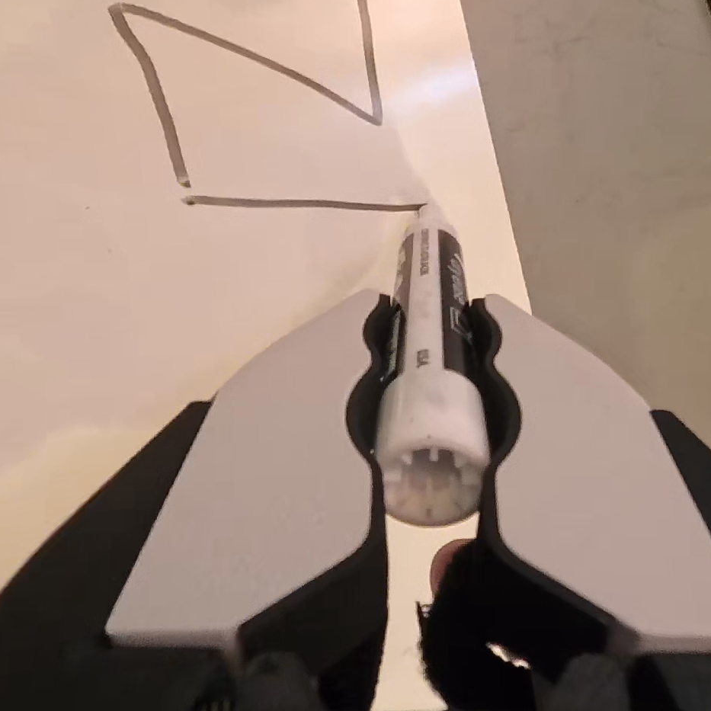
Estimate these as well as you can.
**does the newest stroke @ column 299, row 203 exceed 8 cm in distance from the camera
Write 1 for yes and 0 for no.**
1

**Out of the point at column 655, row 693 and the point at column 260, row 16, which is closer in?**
point at column 655, row 693

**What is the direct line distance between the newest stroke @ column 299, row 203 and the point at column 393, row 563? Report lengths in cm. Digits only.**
11.7

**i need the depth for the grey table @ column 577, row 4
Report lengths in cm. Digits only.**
19.4

